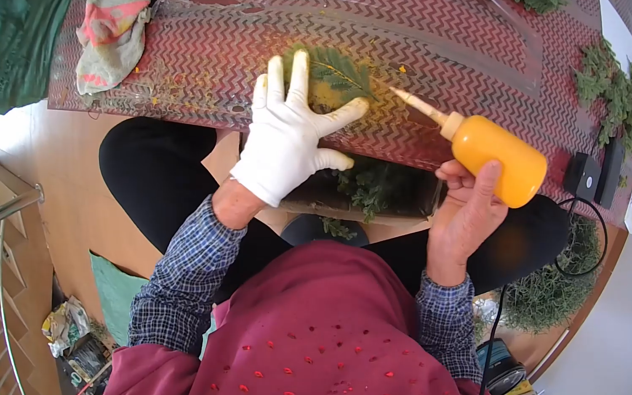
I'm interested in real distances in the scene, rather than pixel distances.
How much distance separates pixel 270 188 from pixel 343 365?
0.191 meters

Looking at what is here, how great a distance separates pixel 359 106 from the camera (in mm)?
276

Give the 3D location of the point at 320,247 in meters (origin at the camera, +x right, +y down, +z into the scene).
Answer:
(0.006, 0.074, 0.379)

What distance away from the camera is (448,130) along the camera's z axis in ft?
0.751

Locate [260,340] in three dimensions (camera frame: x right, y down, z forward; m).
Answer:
(-0.056, 0.142, 0.225)

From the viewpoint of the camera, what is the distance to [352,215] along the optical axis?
0.562m

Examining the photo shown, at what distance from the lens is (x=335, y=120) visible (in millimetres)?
273

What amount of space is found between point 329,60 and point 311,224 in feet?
1.887

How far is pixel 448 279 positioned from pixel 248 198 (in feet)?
0.774

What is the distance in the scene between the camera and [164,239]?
329 millimetres

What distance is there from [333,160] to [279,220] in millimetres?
534

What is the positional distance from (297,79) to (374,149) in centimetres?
13.3

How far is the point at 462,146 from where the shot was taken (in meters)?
0.220

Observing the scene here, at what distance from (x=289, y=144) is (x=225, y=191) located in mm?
82

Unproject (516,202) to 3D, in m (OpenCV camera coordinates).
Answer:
(0.194, 0.007, 0.198)

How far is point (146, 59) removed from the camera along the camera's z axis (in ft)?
0.998

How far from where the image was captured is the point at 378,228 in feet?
2.623

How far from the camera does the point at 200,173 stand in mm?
374
